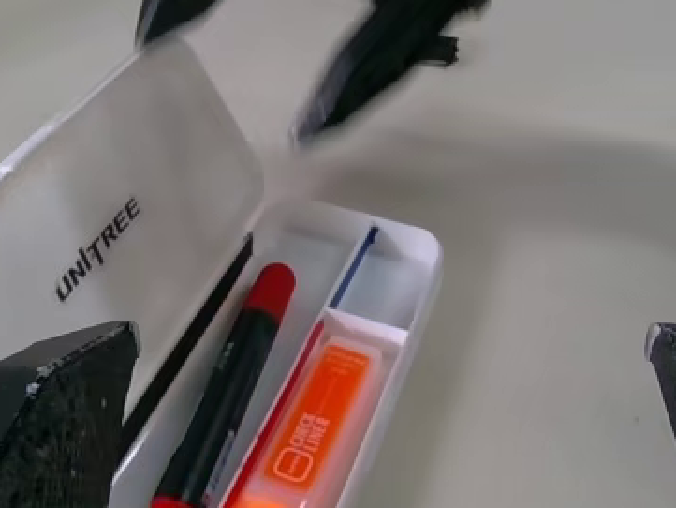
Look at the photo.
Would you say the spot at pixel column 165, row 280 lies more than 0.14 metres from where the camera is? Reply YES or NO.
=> YES
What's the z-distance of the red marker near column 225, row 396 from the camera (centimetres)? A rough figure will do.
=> 27
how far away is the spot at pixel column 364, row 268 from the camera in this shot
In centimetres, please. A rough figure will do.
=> 34
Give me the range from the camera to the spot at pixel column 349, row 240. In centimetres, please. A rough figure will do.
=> 35
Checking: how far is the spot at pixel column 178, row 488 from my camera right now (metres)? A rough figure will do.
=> 0.24
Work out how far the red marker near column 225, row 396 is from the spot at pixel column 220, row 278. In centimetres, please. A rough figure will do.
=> 6
